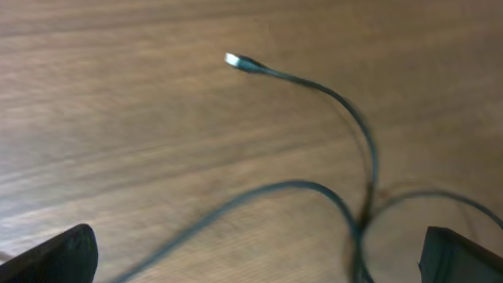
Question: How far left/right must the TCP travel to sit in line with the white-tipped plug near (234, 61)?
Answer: Left: 25 mm.

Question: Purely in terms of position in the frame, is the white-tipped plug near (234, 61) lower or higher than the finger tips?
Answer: Higher.

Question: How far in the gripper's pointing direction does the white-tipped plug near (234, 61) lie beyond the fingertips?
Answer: 189 mm.

